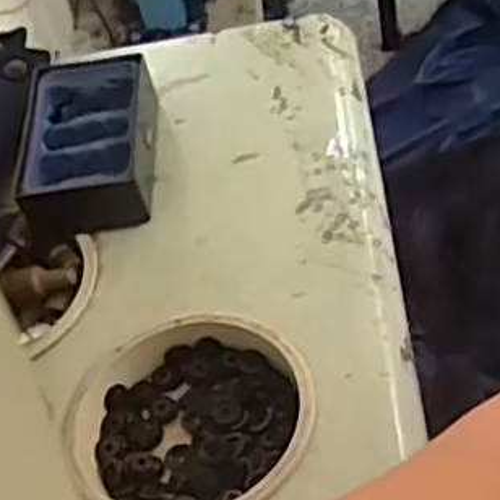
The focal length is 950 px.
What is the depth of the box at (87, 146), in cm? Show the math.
Opposite edges: (87, 60), (87, 233)
Physical size ≈ 8.8 cm
Size in pixels = 233 - 60 = 173 px
Depth = focal length · physical size / size in pixels = 950 · 8.8 / 173 = 48.3 cm
